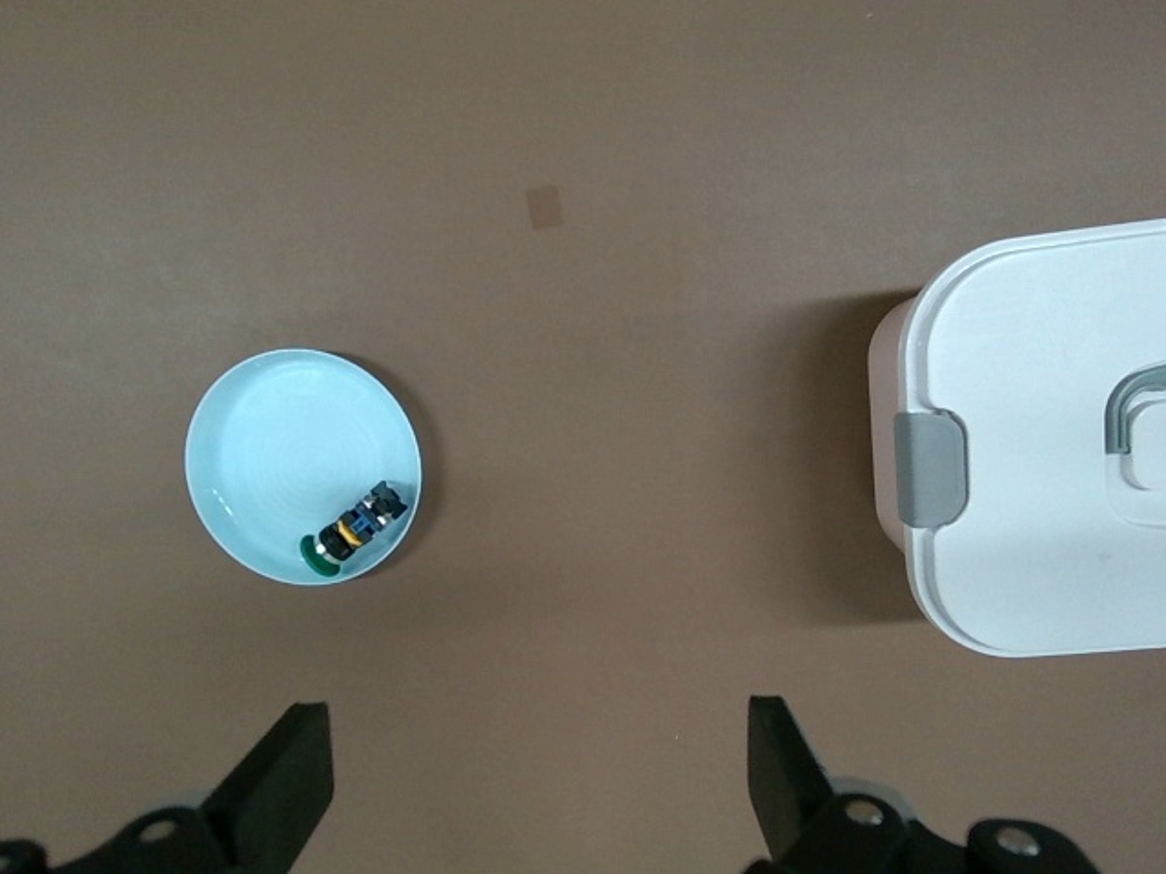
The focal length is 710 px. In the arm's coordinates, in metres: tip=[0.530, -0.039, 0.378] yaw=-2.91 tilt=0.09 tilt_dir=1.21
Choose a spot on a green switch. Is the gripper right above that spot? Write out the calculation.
Green switch: at (356, 528)
Where the gripper would land: (599, 445)
Error right in the picture ≈ -0.181 m
Error up in the picture ≈ -0.053 m
Picture right, in the arm's axes = (cos(yaw), sin(yaw)) = (cos(-2.91), sin(-2.91)) = (-0.973, -0.230)
Picture up, in the arm's axes = (-sin(yaw), cos(yaw)) = (0.230, -0.973)
Move = error right × picture right + error up × picture up = -0.181 × (-0.973, -0.230) + (-0.053) × (0.230, -0.973) = (0.164, 0.093) m
Target = tip + move = (0.530, -0.039) + (0.164, 0.093) = (0.694, 0.054) m
Distance to move = √(0.164² + 0.093²) = 0.189 m
Lined up (within 0.02 m)? 0.189 ≥ 0.02, so no
